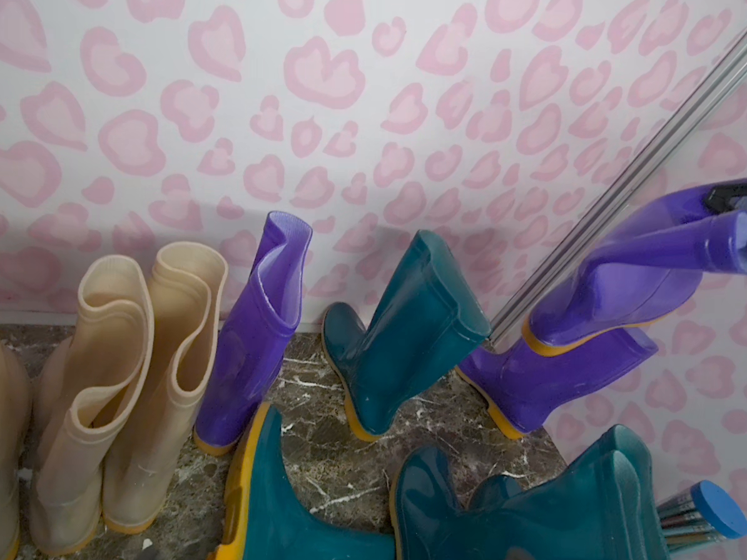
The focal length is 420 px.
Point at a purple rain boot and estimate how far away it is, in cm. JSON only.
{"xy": [267, 311], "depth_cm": 34.2}
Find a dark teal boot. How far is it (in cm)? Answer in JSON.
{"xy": [572, 519], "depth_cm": 36.9}
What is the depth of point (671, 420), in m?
0.71
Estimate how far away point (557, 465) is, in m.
0.78
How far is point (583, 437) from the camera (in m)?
0.84
